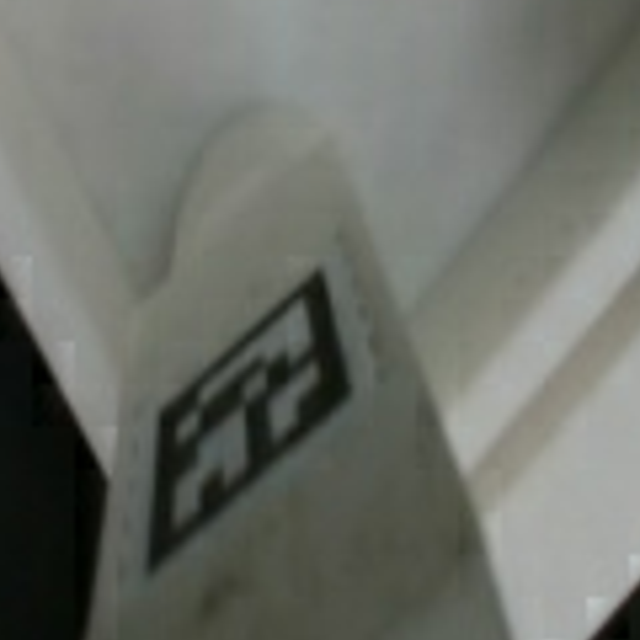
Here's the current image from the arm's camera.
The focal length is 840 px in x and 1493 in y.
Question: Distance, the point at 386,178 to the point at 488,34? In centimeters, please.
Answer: ~2.2 cm

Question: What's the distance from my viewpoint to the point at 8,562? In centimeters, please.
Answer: I'd say 15.4 cm.

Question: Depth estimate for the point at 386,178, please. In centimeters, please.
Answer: 14.6 cm.

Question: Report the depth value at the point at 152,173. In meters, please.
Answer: Around 0.140 m.

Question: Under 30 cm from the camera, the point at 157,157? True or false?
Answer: true

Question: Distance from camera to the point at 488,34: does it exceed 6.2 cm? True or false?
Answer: true

